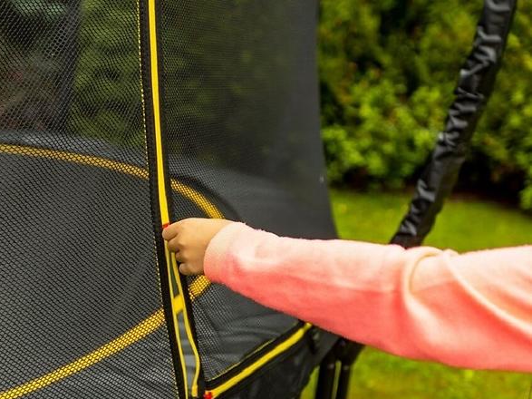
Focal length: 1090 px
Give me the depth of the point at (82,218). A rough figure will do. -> 144 cm.
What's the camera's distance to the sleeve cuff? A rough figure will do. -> 128 cm.
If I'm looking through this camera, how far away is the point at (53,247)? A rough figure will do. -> 142 cm.
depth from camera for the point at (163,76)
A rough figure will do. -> 143 cm.
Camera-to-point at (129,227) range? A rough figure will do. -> 148 cm.
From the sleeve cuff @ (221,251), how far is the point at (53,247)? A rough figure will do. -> 26 cm.
